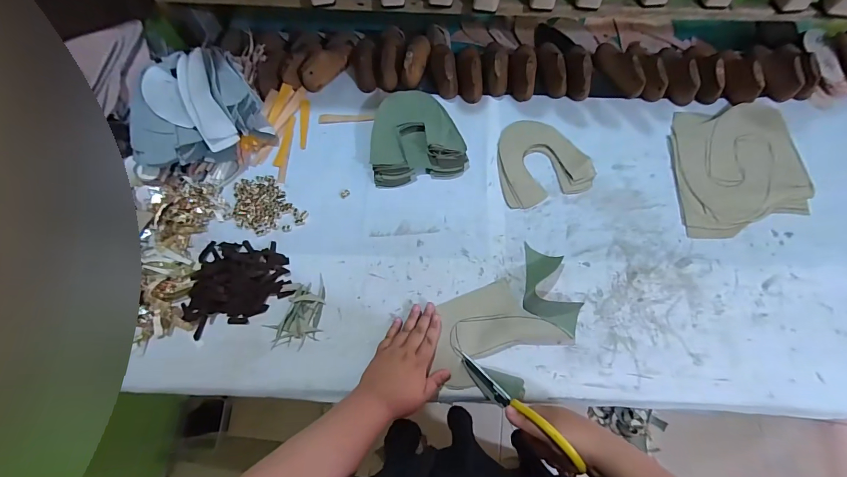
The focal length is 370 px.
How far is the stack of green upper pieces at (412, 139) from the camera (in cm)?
68.4
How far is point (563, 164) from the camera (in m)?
0.672
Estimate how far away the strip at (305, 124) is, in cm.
74.0
